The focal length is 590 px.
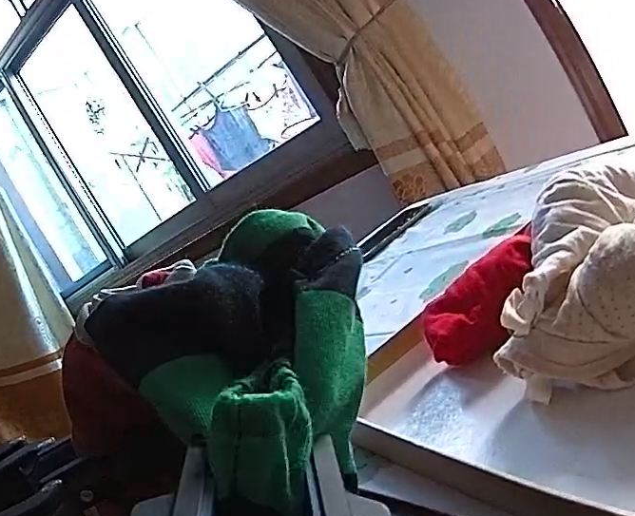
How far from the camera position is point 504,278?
0.376 metres

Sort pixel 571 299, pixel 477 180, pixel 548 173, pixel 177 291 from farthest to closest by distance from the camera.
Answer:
pixel 477 180 > pixel 548 173 > pixel 571 299 > pixel 177 291

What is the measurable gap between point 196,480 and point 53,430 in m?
2.085

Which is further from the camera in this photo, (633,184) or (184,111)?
(184,111)

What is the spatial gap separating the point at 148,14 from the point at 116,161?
55.4cm

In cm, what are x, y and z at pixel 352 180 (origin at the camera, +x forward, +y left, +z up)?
(144.6, -8.8, 19.4)

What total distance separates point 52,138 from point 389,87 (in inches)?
54.46

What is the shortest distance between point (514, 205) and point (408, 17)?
785mm

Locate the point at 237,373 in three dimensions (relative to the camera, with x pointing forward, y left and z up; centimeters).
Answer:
(11.8, 1.6, -2.4)

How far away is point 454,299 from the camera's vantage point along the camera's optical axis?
38.4 cm

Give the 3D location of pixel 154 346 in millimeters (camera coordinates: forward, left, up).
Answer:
(122, 35, -19)

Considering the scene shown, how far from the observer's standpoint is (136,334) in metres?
0.123

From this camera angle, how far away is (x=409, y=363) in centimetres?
42.2

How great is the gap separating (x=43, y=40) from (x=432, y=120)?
4.860 ft

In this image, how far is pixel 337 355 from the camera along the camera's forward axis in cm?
11.9

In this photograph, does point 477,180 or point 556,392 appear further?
point 477,180

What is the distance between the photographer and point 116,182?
6.615 ft

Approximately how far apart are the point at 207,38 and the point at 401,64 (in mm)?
668

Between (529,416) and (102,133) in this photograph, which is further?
(102,133)

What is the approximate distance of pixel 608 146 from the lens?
656 millimetres

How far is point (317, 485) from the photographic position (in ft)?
0.312

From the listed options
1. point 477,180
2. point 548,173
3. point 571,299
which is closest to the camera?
point 571,299

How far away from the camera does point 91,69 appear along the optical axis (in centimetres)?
185.1
